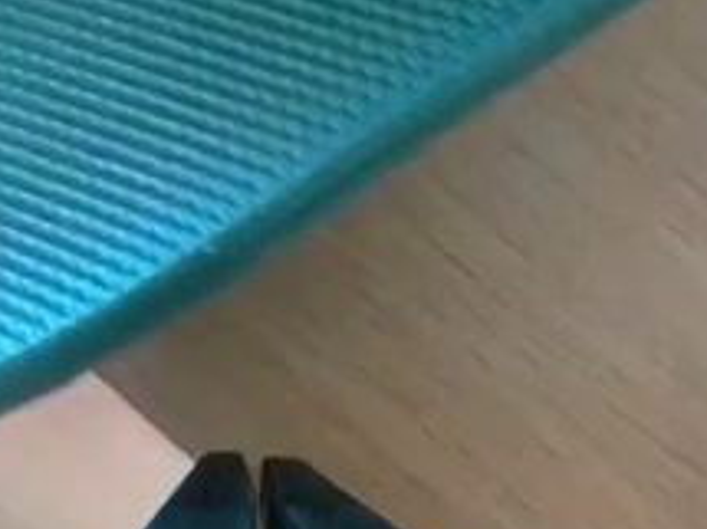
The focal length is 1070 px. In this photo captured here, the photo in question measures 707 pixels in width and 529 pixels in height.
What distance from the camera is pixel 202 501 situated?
3.51 inches

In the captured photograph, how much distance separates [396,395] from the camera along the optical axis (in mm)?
261

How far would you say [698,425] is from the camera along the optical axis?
263 mm

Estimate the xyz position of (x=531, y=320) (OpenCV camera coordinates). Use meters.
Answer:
(0.041, 0.014, 0.262)

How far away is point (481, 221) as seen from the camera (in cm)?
26.2

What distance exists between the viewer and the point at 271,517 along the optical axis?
0.092 m

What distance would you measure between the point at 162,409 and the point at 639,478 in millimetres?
114

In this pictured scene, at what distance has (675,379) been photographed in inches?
10.35

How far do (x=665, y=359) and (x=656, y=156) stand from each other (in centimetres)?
4.7

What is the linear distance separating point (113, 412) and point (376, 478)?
0.218 ft

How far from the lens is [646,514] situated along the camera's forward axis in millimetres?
262

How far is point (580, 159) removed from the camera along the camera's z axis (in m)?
0.263

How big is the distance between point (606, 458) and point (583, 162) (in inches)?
2.74

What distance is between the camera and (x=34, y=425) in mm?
259

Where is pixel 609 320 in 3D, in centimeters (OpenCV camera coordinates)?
(5.9, 1.3, 26.3)

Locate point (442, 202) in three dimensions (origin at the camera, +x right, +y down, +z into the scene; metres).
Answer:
(0.020, -0.015, 0.262)

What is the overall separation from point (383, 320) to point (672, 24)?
0.310 feet

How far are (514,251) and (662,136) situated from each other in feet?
0.139
